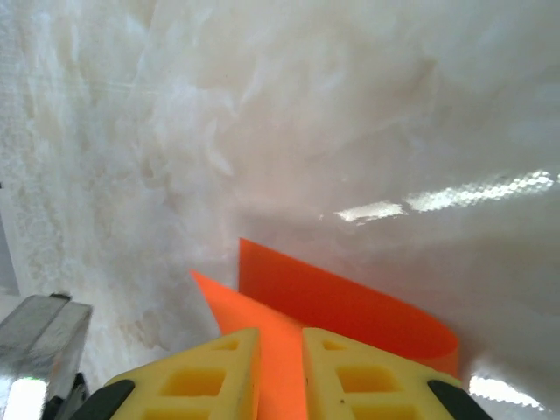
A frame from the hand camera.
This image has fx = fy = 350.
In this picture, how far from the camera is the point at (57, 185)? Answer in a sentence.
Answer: From the viewpoint of this photo, the point at (57, 185) is 32.3 cm away.
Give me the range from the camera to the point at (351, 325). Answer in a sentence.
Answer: Looking through the camera, the point at (351, 325) is about 11.5 cm away.
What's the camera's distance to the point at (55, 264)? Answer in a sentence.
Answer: The point at (55, 264) appears at a camera distance of 37.3 cm.
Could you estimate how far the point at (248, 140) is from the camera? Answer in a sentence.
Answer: Relative to the camera, the point at (248, 140) sits at a depth of 13.6 cm.
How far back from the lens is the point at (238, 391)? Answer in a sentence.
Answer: Seen from the camera, the point at (238, 391) lies at a depth of 6.0 cm.
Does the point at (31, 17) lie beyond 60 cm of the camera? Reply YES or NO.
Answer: NO.
